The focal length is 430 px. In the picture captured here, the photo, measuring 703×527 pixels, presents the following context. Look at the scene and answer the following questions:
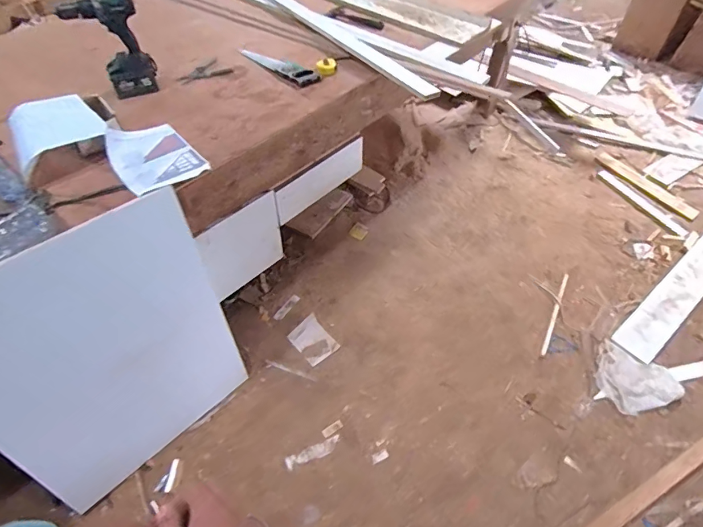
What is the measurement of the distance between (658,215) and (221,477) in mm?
2332

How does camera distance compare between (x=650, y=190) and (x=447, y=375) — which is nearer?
(x=447, y=375)

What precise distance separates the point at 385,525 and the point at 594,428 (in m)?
0.82

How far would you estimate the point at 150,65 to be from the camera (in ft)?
4.55

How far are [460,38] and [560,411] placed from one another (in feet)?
4.79

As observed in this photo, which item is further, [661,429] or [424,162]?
[424,162]

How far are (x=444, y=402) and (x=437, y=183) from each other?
3.990ft

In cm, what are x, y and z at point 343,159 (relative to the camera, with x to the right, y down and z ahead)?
(-3.0, -40.6, 169.9)

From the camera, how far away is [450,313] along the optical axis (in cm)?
184.9

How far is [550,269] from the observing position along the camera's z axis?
2.00 m

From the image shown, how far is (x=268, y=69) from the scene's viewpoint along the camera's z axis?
1507 millimetres

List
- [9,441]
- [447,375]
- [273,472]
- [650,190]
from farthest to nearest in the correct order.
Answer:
[650,190], [447,375], [273,472], [9,441]

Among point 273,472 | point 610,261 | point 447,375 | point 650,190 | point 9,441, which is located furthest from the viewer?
point 650,190

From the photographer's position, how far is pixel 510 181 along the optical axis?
2.40 meters

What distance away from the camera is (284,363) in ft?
5.53

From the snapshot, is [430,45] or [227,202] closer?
[227,202]

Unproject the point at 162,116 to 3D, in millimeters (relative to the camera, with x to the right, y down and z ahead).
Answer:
(-596, -463, 1367)

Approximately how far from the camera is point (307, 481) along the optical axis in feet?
4.67

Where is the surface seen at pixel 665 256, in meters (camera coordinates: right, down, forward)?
(1.471, -0.031, 2.034)

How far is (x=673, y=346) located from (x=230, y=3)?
2.21m

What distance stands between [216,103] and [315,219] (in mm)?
801

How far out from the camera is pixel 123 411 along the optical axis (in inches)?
53.17

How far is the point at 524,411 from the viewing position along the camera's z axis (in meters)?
1.57
